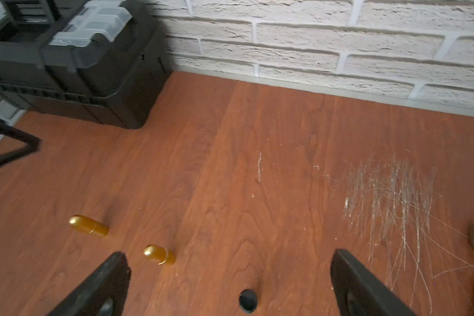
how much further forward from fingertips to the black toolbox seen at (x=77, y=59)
310 mm
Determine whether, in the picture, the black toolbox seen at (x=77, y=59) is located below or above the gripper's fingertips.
above
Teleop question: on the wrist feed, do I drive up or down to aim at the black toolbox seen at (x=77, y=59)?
up
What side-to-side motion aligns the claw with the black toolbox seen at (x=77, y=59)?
left by 248 mm
